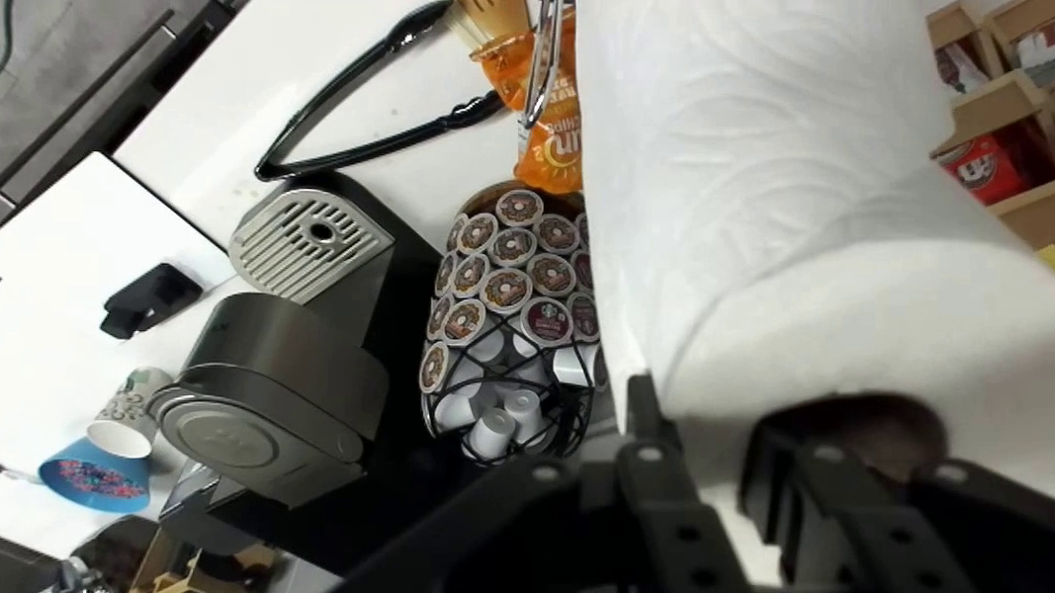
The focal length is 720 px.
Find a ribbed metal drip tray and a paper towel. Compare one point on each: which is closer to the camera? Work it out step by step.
Ribbed metal drip tray: pixel (305, 240), depth ~ 83.0 cm
Paper towel: pixel (810, 270), depth ~ 13.0 cm
Compare the depths: 13.0 < 83.0
Answer: paper towel
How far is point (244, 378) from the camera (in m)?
0.605
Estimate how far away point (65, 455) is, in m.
1.187
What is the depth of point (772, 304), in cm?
13.4
